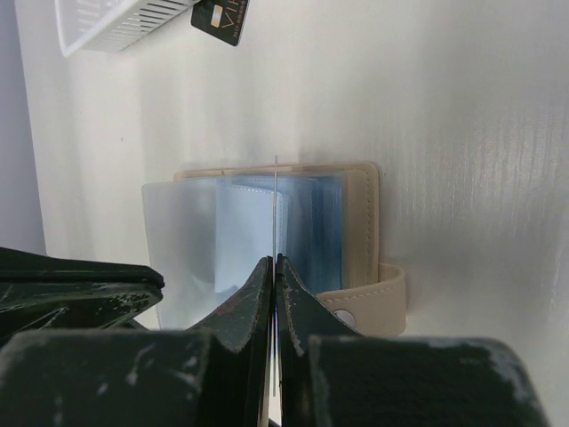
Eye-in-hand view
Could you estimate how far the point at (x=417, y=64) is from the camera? 4.8 inches.
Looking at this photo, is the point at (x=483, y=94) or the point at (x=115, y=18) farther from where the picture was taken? The point at (x=115, y=18).
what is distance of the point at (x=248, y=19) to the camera 7.2 inches.
